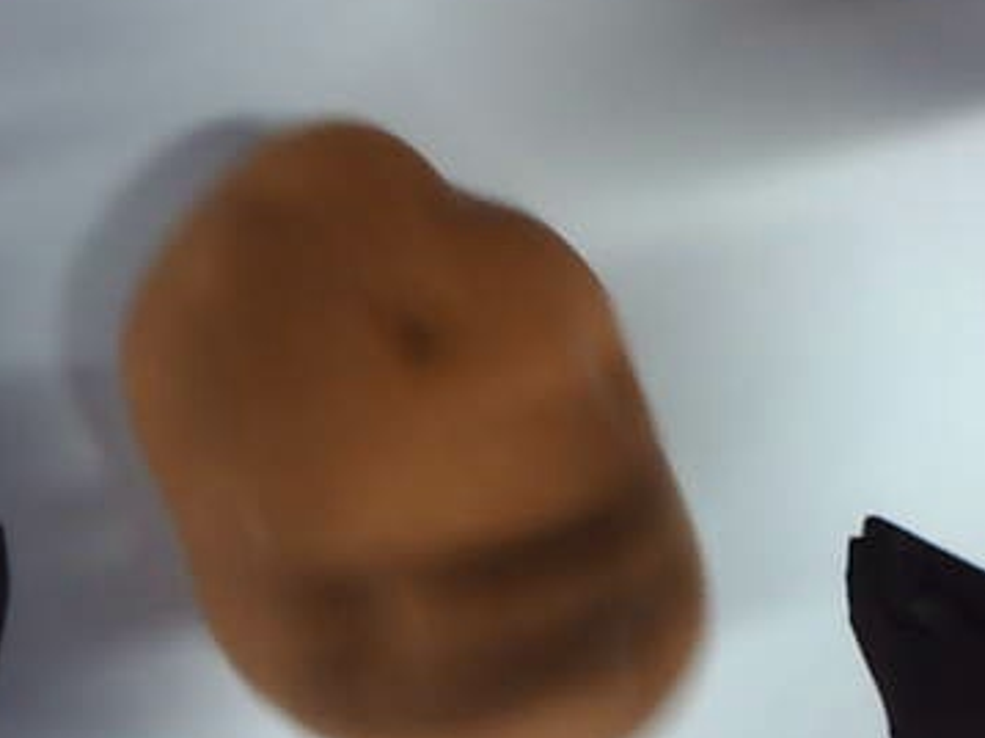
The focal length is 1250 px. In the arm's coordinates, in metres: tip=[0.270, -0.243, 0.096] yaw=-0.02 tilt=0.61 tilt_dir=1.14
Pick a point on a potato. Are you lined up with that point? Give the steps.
Potato: pixel (405, 444)
Where the gripper would land if lowered straight down: (374, 564)
Gap right in the image: about 0.004 m
Gap up in the image: about 0.015 m
Image right, in the arm's axes = (cos(yaw), sin(yaw)) = (cos(-0.02), sin(-0.02)) = (1.000, -0.020)
Image up, in the arm's axes = (-sin(yaw), cos(yaw)) = (0.020, 1.000)
Move = gap right * image right + gap up * image up = 0.004 * (1.000, -0.020) + 0.015 * (0.020, 1.000) = (0.004, 0.015) m
New position = tip + move = (0.270, -0.243) + (0.004, 0.015) = (0.274, -0.228) m
Length of the move = sqrt(0.004^2 + 0.015^2) = 0.016 m
Lined up (within 0.02 m)? 0.016 < 0.02, so yes
